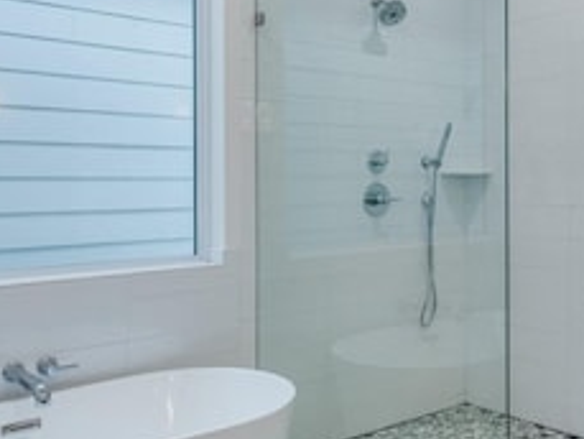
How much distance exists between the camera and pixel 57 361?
8.51 ft

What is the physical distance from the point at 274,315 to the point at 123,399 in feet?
2.14

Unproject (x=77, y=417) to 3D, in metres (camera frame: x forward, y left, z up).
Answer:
(2.51, 0.64, -0.62)

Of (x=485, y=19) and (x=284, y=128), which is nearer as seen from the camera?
(x=485, y=19)

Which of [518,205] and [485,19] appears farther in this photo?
[518,205]

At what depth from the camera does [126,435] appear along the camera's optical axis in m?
2.58

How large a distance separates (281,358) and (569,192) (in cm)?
139

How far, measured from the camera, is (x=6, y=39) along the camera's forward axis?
2732 mm

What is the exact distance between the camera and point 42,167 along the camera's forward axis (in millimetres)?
2792

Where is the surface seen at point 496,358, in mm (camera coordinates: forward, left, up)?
(2241, -648, -438)

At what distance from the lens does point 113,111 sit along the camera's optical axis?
9.58ft

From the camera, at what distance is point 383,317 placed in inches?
107

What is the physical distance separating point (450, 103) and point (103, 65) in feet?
4.24

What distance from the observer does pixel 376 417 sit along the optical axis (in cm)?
284

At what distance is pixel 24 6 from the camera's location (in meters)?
2.77

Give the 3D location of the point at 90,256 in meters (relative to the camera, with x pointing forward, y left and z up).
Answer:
(2.86, 0.69, -0.13)

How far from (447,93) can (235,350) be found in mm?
1289

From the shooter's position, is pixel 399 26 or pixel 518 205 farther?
pixel 518 205

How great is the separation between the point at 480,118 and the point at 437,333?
76cm

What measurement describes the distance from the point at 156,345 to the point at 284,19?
4.31ft

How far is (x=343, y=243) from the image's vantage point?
281cm
